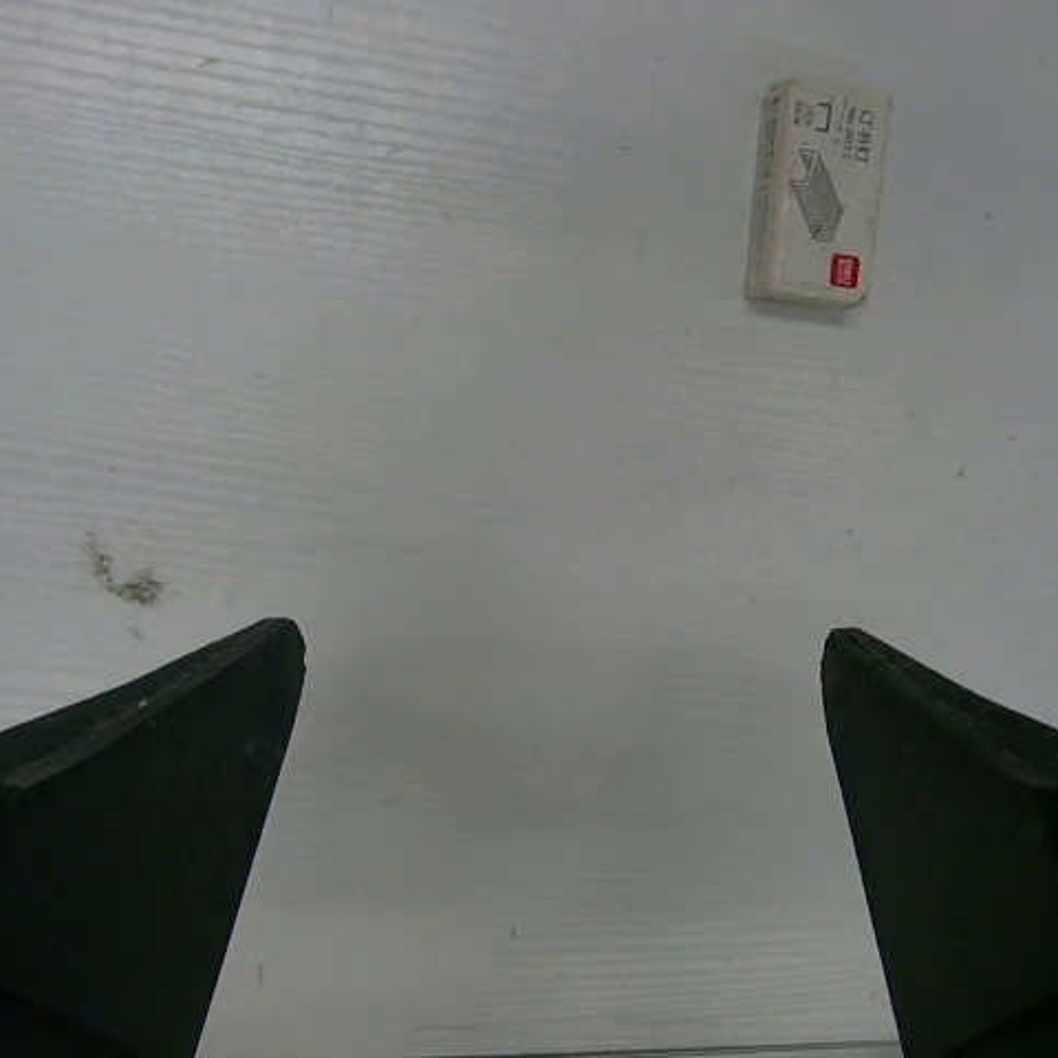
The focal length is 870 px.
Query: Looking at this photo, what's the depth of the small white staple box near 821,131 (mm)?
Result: 219 millimetres.
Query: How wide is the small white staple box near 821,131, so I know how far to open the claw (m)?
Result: 0.032 metres.
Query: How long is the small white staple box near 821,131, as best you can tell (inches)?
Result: 2.2 inches.
